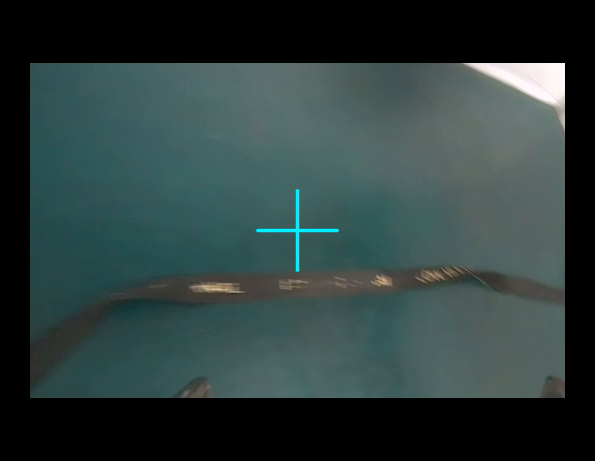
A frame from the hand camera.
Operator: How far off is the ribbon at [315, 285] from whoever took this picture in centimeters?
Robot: 33.7 cm
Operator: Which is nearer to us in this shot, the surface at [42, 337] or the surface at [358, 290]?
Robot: The surface at [42, 337]
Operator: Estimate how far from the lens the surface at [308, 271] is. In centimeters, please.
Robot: 34.1 cm
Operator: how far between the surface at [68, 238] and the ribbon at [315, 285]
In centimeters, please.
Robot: 19.6 cm
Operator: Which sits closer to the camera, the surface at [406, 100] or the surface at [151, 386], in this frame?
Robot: The surface at [151, 386]
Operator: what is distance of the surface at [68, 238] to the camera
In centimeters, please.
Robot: 30.0 cm
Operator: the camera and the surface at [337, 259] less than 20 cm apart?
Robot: No
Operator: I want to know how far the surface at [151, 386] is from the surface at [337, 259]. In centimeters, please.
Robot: 18.1 cm
